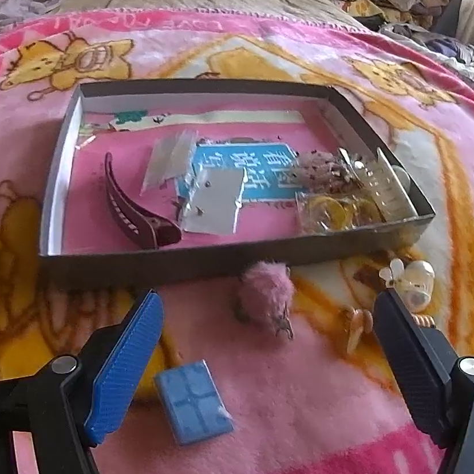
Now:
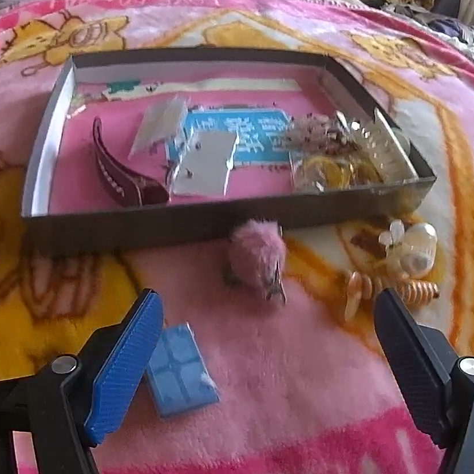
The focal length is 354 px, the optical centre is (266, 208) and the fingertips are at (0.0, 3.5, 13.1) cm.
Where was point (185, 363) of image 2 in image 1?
[203, 397]
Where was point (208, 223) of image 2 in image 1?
[219, 262]
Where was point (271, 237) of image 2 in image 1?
[280, 278]
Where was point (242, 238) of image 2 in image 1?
[253, 279]
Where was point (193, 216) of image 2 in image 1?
[205, 256]
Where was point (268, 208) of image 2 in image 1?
[277, 250]
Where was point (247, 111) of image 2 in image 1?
[253, 146]
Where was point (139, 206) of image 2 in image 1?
[155, 248]
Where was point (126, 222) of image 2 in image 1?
[141, 261]
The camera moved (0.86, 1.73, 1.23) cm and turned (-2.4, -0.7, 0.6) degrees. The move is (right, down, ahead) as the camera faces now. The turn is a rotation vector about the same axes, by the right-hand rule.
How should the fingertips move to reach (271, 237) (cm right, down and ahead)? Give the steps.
In image 1: (280, 278)
Lens distortion: small
With the camera's turn undone = (280, 278) rotated by (2.4, 0.7, -0.6) degrees = (285, 263)
Parallax in y = 263 − 237 = 26 px
Pixels from centre = 263 − 208 = 55 px
Depth = (focal length × move down − pixels from centre × move ahead) ÷ parallax = (354 × 1.73 − 55 × 1.23) ÷ 26 = (612.42 − 67.65) ÷ 26 = 544.77 ÷ 26 = 21.0 cm
Right of the camera = (x − centre x) × depth ÷ focal length = (271 − 266) × 21.0 ÷ 354 = 0.3 cm
Down from the camera = (y − centre y) × depth ÷ focal length = (237 − 208) × 21.0 ÷ 354 = 1.7 cm
Offset = (right, down, depth) − fingertips = (0.3, 1.7, 21.0) − (0.0, 3.5, 13.1) = (0.3, -1.8, 7.9) cm
Would the fingertips close on that exact spot? no
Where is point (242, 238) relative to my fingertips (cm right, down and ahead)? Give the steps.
In image 1: (253, 279)
Lens distortion: small
With the camera's turn undone = (253, 279) rotated by (2.4, 0.7, -0.6) degrees = (258, 264)
Parallax in y = 264 − 238 = 26 px
Pixels from centre = 264 − 208 = 56 px
Depth = (focal length × move down − pixels from centre × move ahead) ÷ parallax = (354 × 1.73 − 56 × 1.23) ÷ 26 = (612.42 − 68.88) ÷ 26 = 543.54 ÷ 26 = 20.9 cm
Right of the camera = (x − centre x) × depth ÷ focal length = (242 − 266) × 20.9 ÷ 354 = -1.4 cm
Down from the camera = (y − centre y) × depth ÷ focal length = (238 − 208) × 20.9 ÷ 354 = 1.8 cm
Offset = (right, down, depth) − fingertips = (-1.4, 1.8, 20.9) − (0.0, 3.5, 13.1) = (-1.4, -1.7, 7.8) cm
Would the fingertips close on that exact spot? no
